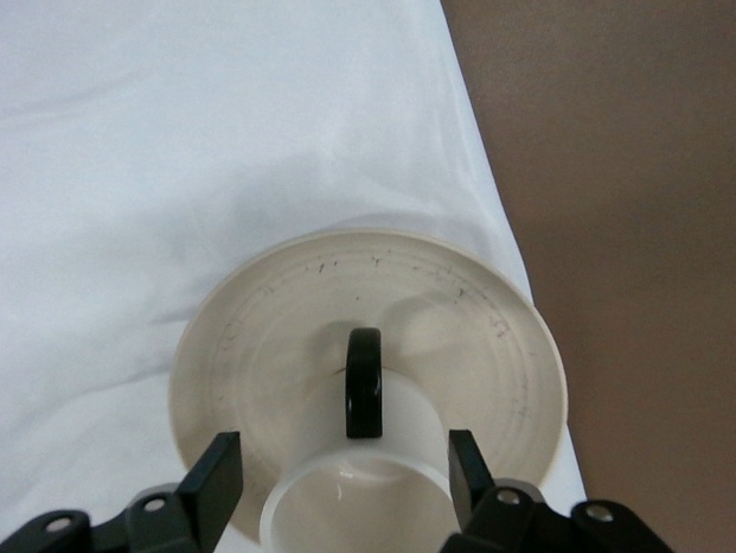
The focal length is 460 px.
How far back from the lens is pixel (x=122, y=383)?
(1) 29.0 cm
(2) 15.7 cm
(1)
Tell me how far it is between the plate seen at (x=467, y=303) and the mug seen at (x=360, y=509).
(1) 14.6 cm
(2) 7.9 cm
(1)
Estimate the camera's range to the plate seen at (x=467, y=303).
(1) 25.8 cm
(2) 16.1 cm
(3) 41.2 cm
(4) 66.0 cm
(1)
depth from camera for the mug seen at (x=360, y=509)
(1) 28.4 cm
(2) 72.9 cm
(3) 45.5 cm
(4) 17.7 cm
(1)
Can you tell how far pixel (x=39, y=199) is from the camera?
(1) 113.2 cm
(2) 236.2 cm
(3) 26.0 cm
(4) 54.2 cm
(3)
